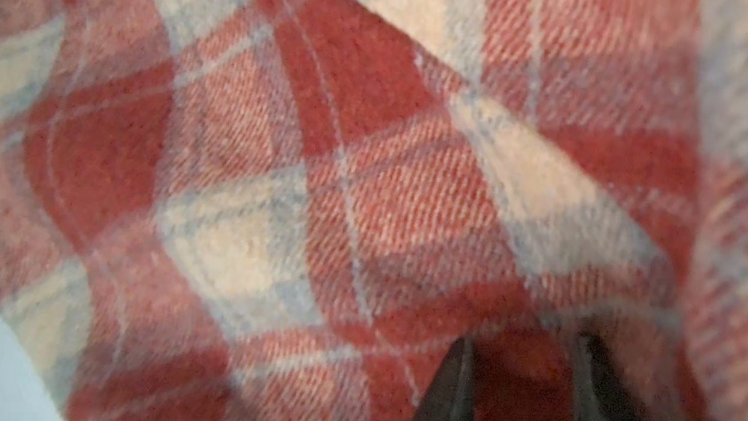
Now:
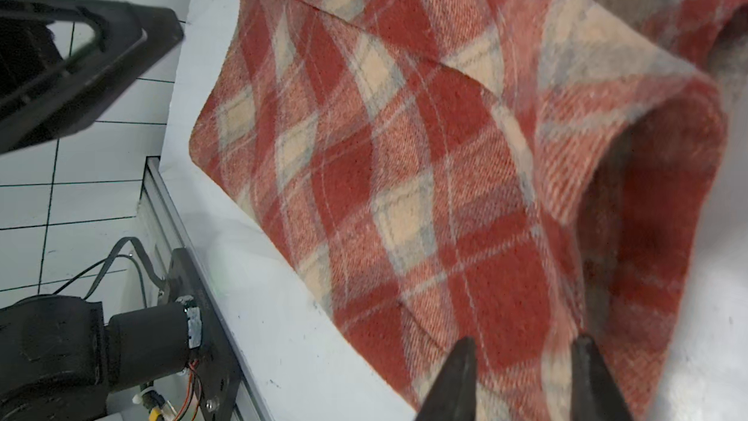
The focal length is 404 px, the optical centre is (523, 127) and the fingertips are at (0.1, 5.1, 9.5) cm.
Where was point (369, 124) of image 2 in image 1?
[171, 62]
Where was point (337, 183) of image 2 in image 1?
[80, 165]
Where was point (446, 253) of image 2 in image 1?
[351, 333]
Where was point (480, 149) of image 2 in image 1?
[410, 154]
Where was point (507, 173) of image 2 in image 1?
[479, 216]
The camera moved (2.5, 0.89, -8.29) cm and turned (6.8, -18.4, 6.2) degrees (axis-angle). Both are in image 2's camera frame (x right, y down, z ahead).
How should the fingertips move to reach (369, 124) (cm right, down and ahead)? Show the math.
In image 1: (171, 62)
Lens distortion: small, but non-square pixels can throw off triangulation
Depth by eye ~ 24.1 cm
Right of the camera = (x - centre x) * depth / focal length = (369 - 523) * 24.1 / 404 = -9.2 cm
Down from the camera = (y - centre y) * depth / focal length = (124 - 127) * 24.1 / 404 = -0.2 cm
Offset = (right, down, depth) - fingertips = (-9.2, -0.2, 24.1) - (0.1, 5.1, 9.5) = (-9.3, -5.3, 14.6) cm
Between the fingers? no
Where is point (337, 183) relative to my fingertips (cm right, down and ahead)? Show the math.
In image 1: (80, 165)
Lens distortion: small
Without the rotation = (80, 165) rotated by (-6.8, 18.4, -6.2) degrees = (298, 232)
Disparity in y = 232 - 183 = 49 px
Pixels from centre = 232 - 127 = 105 px
Depth = (focal length * move down - pixels from centre * move ahead) / disparity = (404 * 0.89 - 105 * (-8.29)) / 49 = (359.56 - (-870.45)) / 49 = 1230.01 / 49 = 25.1 cm
Right of the camera ~ -11.6 cm
Down from the camera ~ 3.3 cm
Offset = (right, down, depth) - fingertips = (-11.6, 3.3, 25.1) - (0.1, 5.1, 9.5) = (-11.7, -1.8, 15.6) cm
Between the fingers? no
